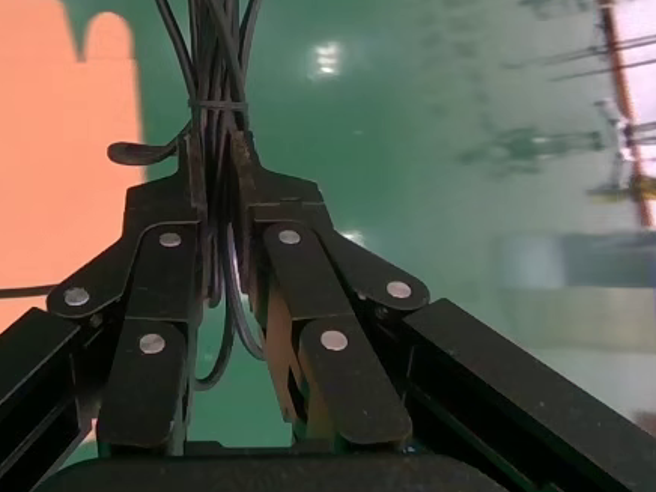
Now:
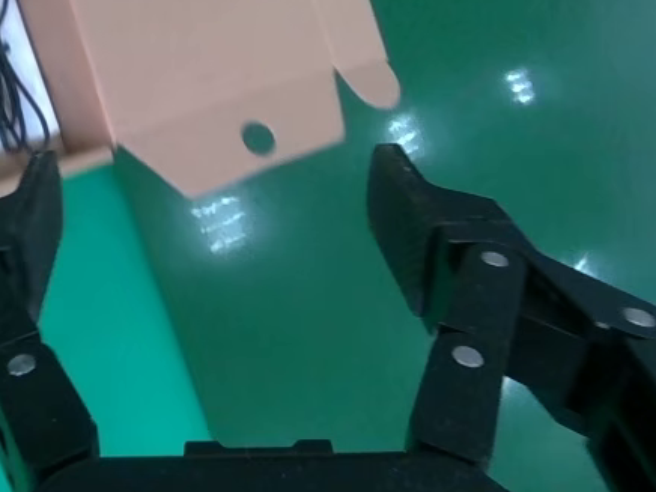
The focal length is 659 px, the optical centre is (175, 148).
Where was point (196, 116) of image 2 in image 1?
out of view
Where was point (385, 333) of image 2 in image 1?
out of view
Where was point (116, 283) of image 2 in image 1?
out of view
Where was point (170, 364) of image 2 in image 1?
out of view
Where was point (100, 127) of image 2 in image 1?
out of view
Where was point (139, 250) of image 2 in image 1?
out of view
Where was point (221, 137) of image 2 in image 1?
out of view
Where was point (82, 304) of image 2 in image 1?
out of view
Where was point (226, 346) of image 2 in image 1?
out of view
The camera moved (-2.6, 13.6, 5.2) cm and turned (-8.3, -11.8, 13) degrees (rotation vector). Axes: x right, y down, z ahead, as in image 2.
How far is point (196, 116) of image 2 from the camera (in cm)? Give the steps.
In image 1: out of view, so can't triangulate
Estimated depth ≈ 38.6 cm
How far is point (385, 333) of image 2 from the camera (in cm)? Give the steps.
In image 1: out of view, so can't triangulate
Estimated depth ≈ 53.6 cm
